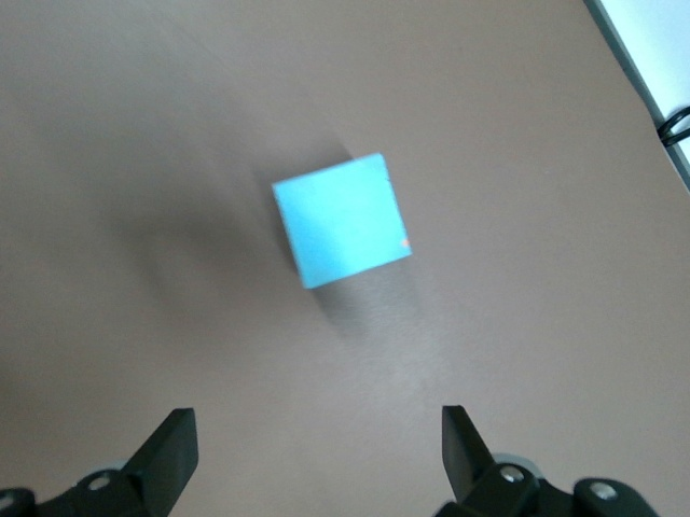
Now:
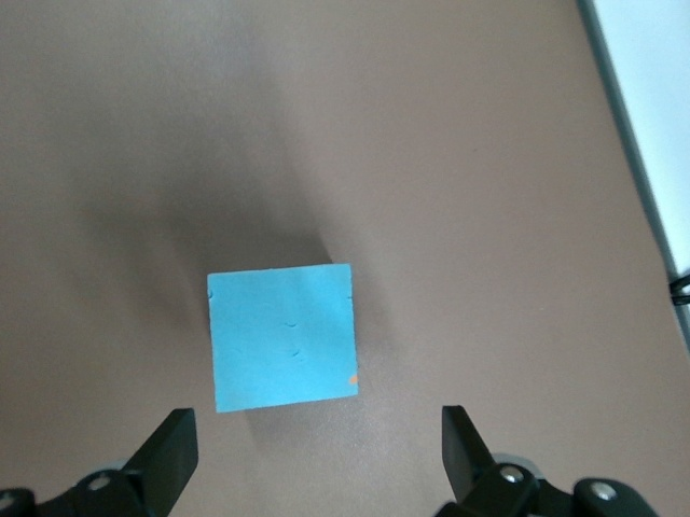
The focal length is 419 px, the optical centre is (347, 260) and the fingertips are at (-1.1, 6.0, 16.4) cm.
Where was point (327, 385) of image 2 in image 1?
[386, 250]
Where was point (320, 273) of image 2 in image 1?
[359, 165]
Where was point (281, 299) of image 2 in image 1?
[334, 192]
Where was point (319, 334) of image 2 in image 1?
[370, 213]
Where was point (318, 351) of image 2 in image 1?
[372, 226]
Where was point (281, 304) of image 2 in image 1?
[335, 196]
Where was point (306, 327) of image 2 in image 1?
[358, 209]
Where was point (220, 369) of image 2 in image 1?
[301, 255]
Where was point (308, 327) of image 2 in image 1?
[361, 209]
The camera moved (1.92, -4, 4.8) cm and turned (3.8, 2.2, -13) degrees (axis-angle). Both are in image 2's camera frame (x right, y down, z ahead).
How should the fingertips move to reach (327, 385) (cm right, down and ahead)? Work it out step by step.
Same point in image 1: (386, 250)
Lens distortion: small
With the camera's turn undone = (386, 250) rotated by (-3.8, -2.2, 13) degrees = (368, 285)
Disparity in y = 285 - 385 = -100 px
Pixels from centre = 285 - 260 = 25 px
Depth = (focal length * move down - pixels from centre * move ahead) / disparity = (419 * (-4) - 25 * 4.8) / (-100) = (-1676 - 120) / (-100) = -1796 / (-100) = 18.0 cm
Right of the camera = (x - centre x) * depth / focal length = (327 - 347) * 18.0 / 419 = -0.9 cm
Down from the camera = (y - centre y) * depth / focal length = (385 - 260) * 18.0 / 419 = 5.4 cm
Offset = (right, down, depth) - fingertips = (-0.9, 5.4, 18.0) - (-1.1, 6.0, 16.4) = (0.2, -0.6, 1.6) cm
Is that point where the fingertips would close? no
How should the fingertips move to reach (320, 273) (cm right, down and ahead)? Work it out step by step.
Same point in image 1: (359, 165)
Lens distortion: small
With the camera's turn undone = (359, 165) rotated by (-3.8, -2.2, 13) degrees = (361, 197)
Disparity in y = 197 - 273 = -76 px
Pixels from centre = 197 - 260 = -63 px
Depth = (focal length * move down - pixels from centre * move ahead) / disparity = (419 * (-4) - (-63) * 4.8) / (-76) = (-1676 - (-302.4)) / (-76) = -1373.6 / (-76) = 18.1 cm
Right of the camera = (x - centre x) * depth / focal length = (320 - 347) * 18.1 / 419 = -1.2 cm
Down from the camera = (y - centre y) * depth / focal length = (273 - 260) * 18.1 / 419 = 0.6 cm
Offset = (right, down, depth) - fingertips = (-1.2, 0.6, 18.1) - (-1.1, 6.0, 16.4) = (-0.1, -5.4, 1.7) cm
Is that point where the fingertips would close? no
